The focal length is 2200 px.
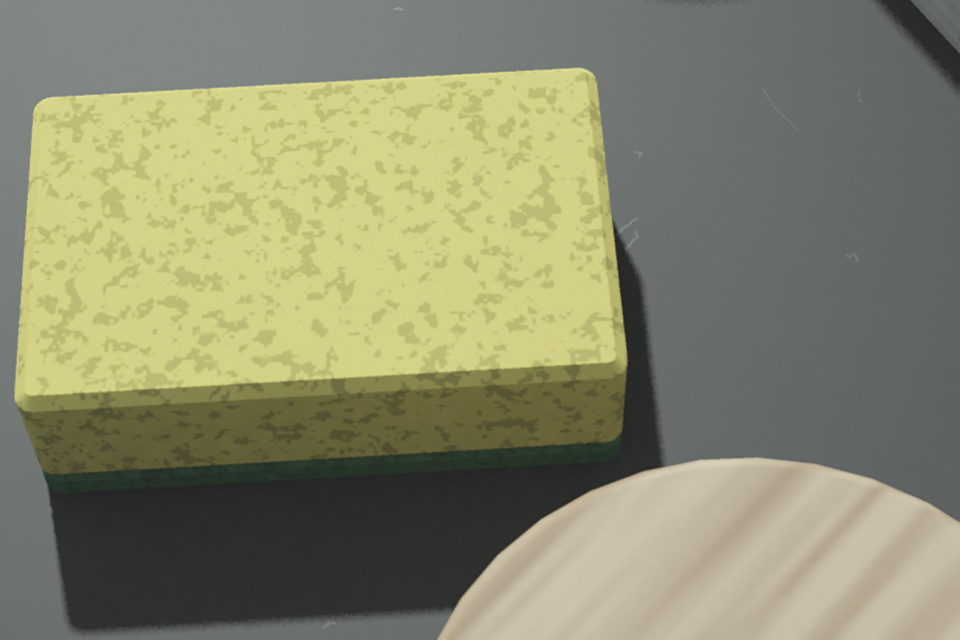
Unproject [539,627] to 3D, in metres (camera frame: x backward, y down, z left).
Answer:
(-0.255, 0.036, -0.007)

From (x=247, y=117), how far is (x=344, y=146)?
19mm

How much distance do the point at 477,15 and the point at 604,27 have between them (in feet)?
0.086

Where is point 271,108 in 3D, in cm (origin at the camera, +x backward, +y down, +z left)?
(-40.1, -3.9, 3.8)

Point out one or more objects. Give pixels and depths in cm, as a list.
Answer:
- sponge (320,282): 38.0 cm

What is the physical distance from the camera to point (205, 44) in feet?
1.478

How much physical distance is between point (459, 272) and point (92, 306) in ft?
0.208

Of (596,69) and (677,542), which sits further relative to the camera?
(596,69)

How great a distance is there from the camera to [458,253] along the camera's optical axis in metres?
0.383

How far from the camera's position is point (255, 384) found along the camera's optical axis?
369 millimetres

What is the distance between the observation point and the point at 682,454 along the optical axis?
0.396 metres

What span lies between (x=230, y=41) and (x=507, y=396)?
0.388 ft

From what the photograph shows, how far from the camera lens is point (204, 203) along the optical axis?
0.389 m

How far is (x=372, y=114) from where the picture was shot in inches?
15.73

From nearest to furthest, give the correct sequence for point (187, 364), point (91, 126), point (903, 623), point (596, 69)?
point (903, 623) → point (187, 364) → point (91, 126) → point (596, 69)

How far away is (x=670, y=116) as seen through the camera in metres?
0.438

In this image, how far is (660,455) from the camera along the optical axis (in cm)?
39.6
